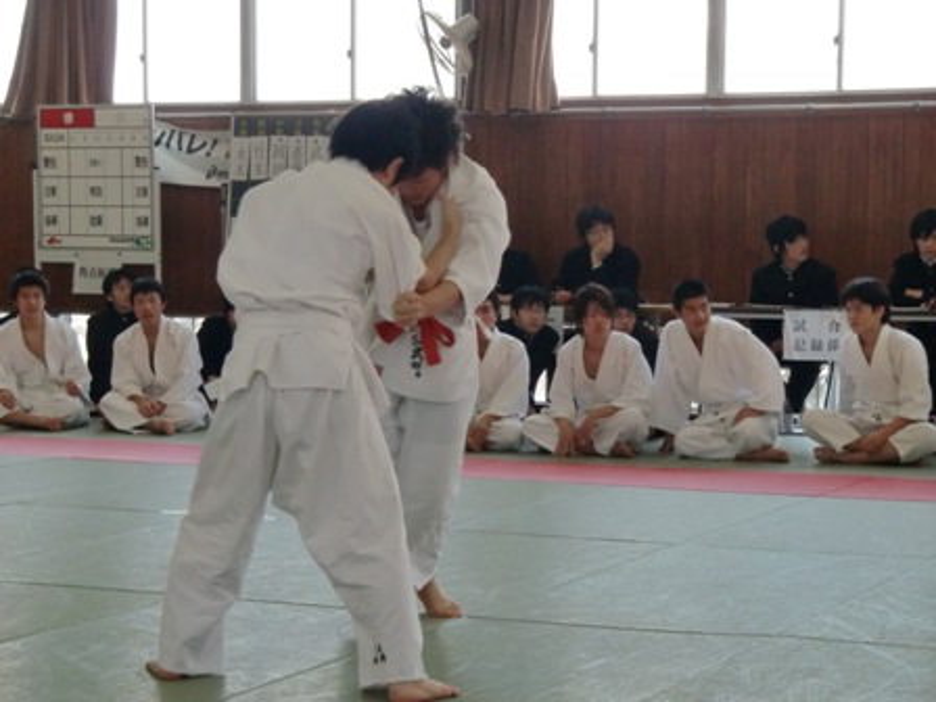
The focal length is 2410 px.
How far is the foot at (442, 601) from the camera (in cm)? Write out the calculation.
Opposite edges: (426, 583), (459, 618)
Actual size ≈ 13.3 cm
Apparent size = √((459 - 426)² + (618 - 583)²) = 48 px
Distance from the camera = focal length · actual size / apparent size = 2410 · 13.3 / 48 = 667.8 cm
